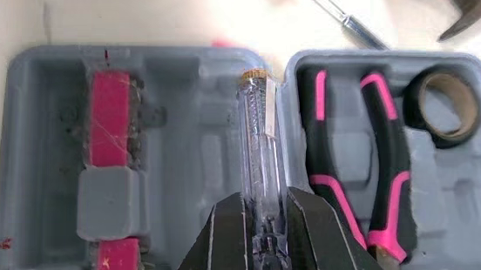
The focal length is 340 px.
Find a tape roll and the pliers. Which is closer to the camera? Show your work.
Tape roll: at (441, 80), depth ≈ 18.3 cm
Pliers: at (390, 241), depth ≈ 15.4 cm
Compare the depths: 15.4 < 18.3
Closer to the camera: pliers
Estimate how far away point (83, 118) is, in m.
0.16
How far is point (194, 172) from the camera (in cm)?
15.4
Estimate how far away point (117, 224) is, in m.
0.14
